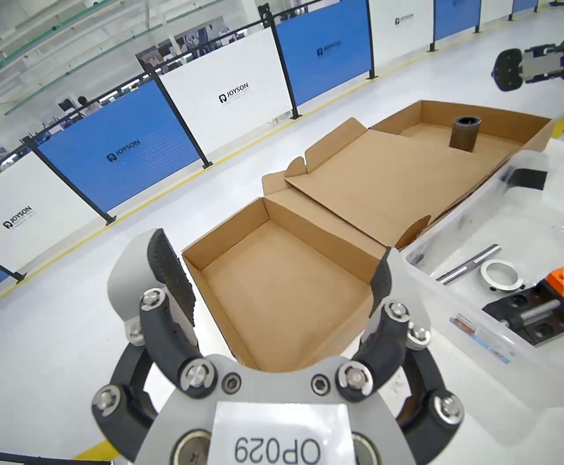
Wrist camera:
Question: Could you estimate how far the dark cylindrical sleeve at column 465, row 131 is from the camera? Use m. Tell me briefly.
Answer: 0.42 meters, roughly.

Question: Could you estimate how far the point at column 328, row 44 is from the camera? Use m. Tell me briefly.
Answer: 2.49 meters, roughly.

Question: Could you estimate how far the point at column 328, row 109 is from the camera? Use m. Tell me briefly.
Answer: 2.71 meters, roughly.

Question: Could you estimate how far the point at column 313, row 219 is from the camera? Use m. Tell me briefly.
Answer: 0.37 meters, roughly.

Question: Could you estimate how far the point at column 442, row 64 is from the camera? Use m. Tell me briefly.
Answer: 2.68 meters, roughly.

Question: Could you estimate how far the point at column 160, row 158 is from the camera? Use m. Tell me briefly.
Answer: 2.40 meters, roughly.

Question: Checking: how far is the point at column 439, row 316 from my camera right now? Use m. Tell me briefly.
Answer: 0.23 meters from the camera.

